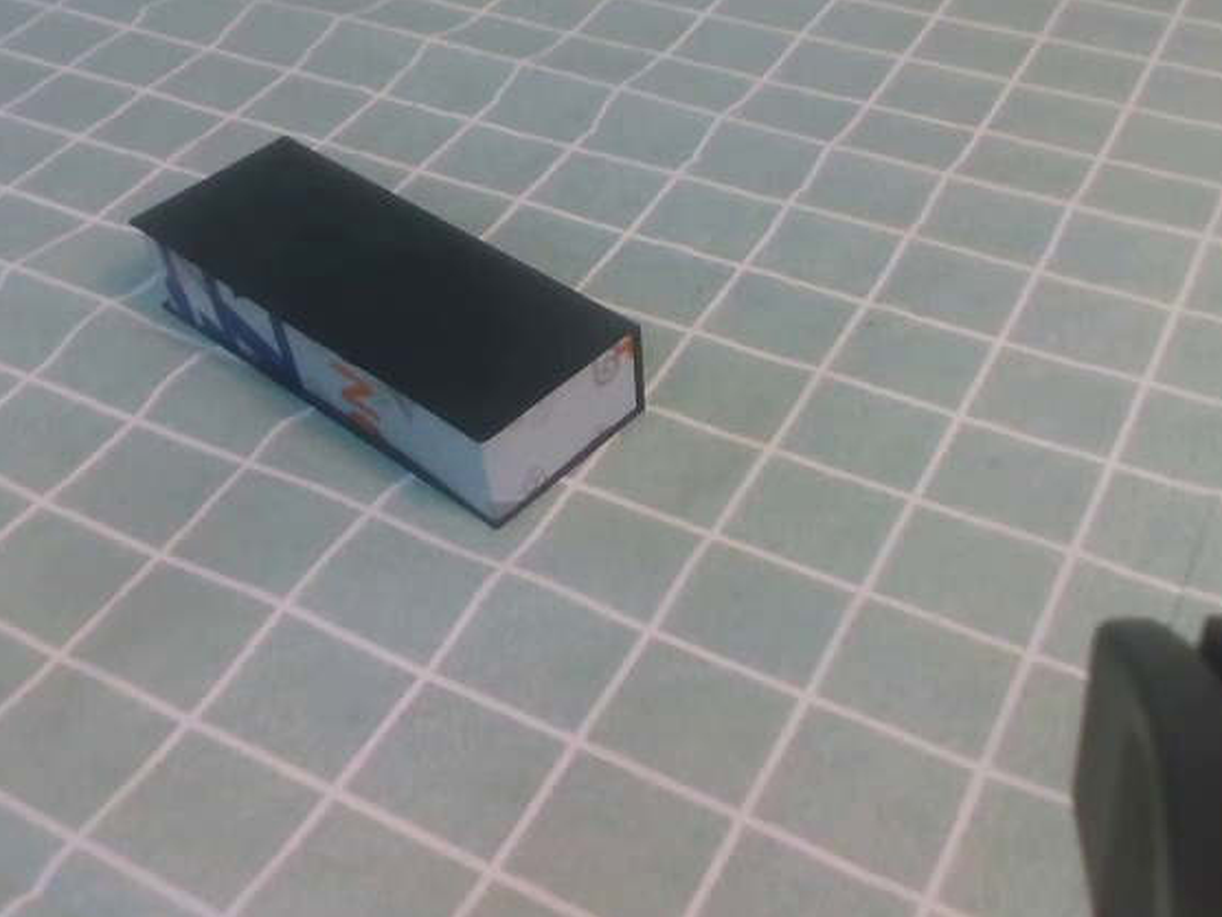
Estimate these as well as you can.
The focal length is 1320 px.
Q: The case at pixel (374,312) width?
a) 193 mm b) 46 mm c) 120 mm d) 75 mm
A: d) 75 mm
